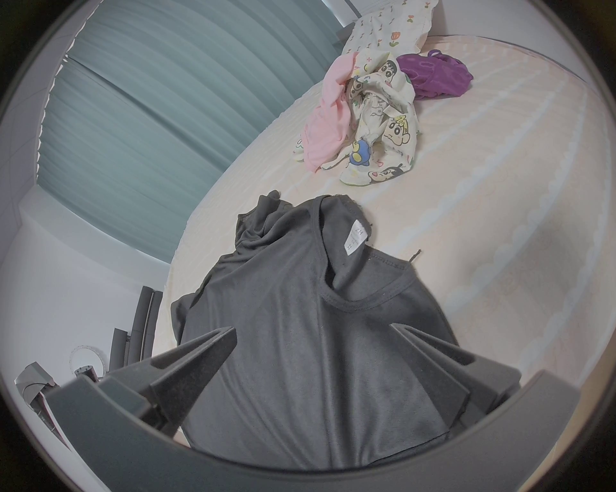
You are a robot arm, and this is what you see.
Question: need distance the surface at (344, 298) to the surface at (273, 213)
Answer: 192 mm

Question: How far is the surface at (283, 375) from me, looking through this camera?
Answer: 161 mm

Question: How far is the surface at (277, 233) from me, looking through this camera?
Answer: 261 mm

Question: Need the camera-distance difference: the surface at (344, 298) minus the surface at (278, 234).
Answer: -95 mm

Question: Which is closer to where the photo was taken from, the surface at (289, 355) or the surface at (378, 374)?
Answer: The surface at (378, 374)

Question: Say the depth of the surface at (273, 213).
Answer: 287 mm

